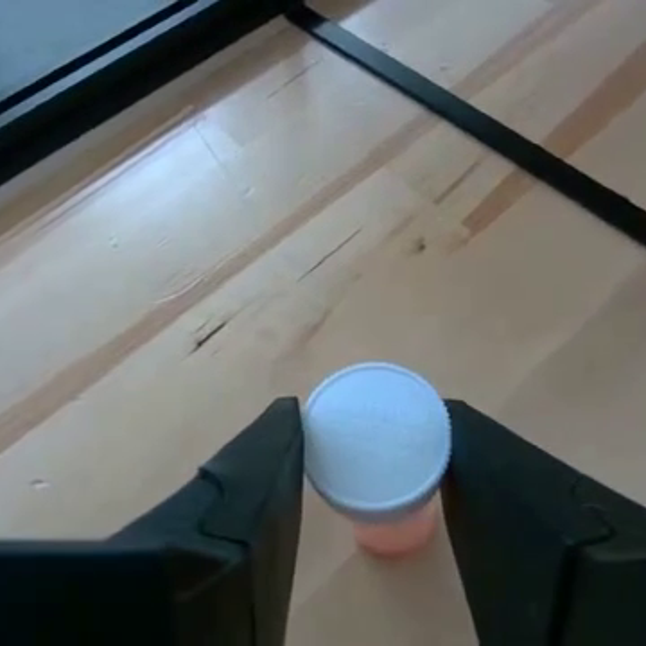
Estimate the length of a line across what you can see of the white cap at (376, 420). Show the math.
True size: about 2.5 cm
Edges: (376, 363), (376, 519)
Size in pixels = 519 - 363 = 156 px
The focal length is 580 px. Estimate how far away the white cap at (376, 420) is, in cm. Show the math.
Depth = focal length * true size / size in pixels = 580 * 2.5 / 156 = 9.3 cm
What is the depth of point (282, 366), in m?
0.170
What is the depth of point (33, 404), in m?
0.170
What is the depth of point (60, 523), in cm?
15.3
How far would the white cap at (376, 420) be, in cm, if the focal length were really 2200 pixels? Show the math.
Depth = focal length * true size / size in pixels = 2200 * 2.5 / 156 = 35.3 cm
